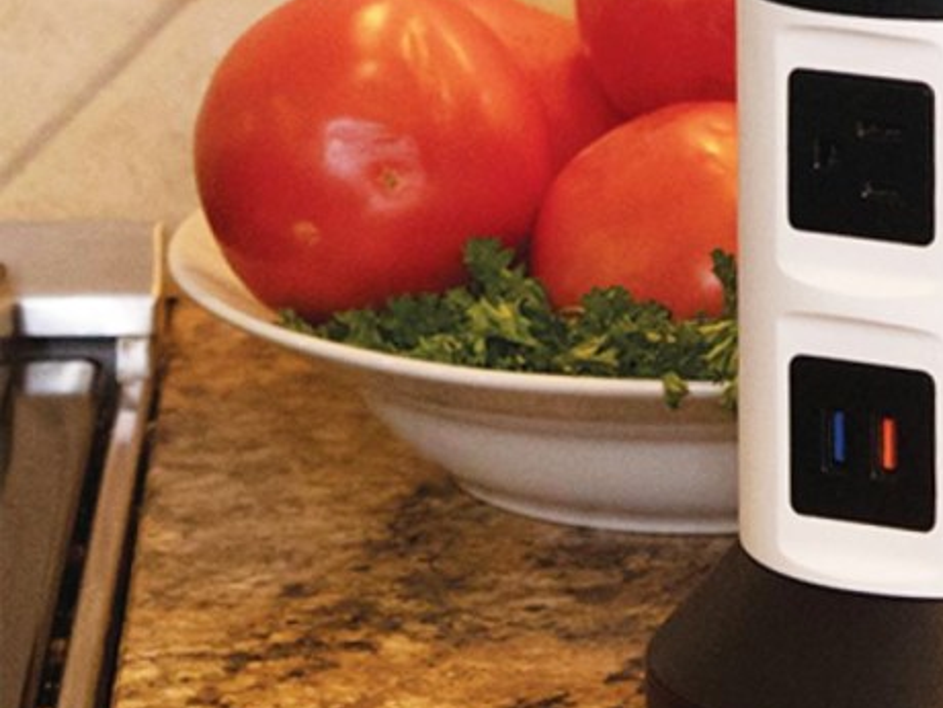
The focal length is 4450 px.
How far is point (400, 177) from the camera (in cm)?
115.1
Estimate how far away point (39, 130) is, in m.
1.396
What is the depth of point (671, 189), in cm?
113.9
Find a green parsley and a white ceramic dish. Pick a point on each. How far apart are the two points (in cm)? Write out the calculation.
Green parsley: at (544, 329), depth ~ 113.4 cm
White ceramic dish: at (587, 419), depth ~ 111.7 cm
Offset across the image ~ 2.4 cm
Depth offset = 113.4 - 111.7 = 1.7 cm
Distance = sqrt(offset across the image**2 + depth offset**2) = sqrt(2.4**2 + 1.7**2) = 2.9 cm
